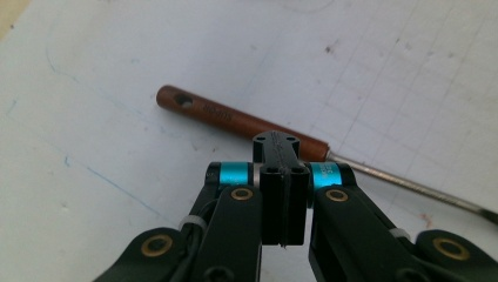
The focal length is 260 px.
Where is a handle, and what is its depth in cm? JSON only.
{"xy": [176, 100], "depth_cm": 17.8}
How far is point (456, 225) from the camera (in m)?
0.17
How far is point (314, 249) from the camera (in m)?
0.07
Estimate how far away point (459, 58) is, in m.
0.18
